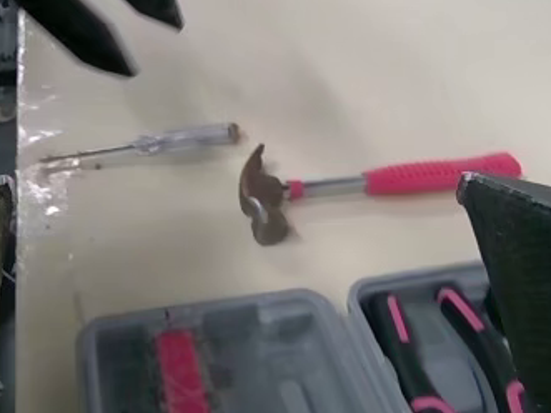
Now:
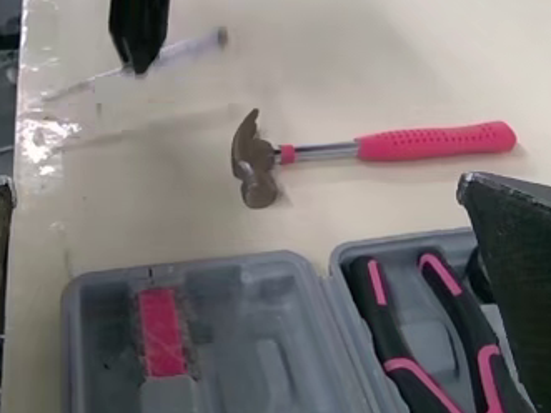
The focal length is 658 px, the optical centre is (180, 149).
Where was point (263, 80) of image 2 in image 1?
[264, 116]
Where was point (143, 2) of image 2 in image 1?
moved
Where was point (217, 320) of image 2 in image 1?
[237, 363]
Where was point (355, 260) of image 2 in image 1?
[373, 297]
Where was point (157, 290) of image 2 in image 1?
[174, 333]
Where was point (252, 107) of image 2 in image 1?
[257, 142]
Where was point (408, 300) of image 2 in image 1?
[429, 337]
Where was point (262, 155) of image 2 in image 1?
[270, 191]
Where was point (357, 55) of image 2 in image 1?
[356, 89]
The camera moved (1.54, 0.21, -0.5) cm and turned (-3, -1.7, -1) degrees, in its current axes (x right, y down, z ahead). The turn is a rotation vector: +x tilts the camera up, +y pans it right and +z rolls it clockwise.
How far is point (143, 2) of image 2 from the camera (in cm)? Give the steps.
Same point in image 1: it moved, so can't triangulate
Depth: about 39.2 cm
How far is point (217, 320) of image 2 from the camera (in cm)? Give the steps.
Same point in image 1: (237, 363)
Lens distortion: small
With the camera's turn undone = (237, 363) rotated by (3, 1.7, 1) degrees = (252, 327)
Parallax in x = 252 - 217 = 35 px
Pixels from centre = 252 - 180 = 72 px
Depth = (focal length * move right - pixels from centre * move ahead) / parallax = (658 * 1.54 - 72 * (-0.5)) / 35 = (1013.32 - (-36)) / 35 = 1049.32 / 35 = 30.0 cm
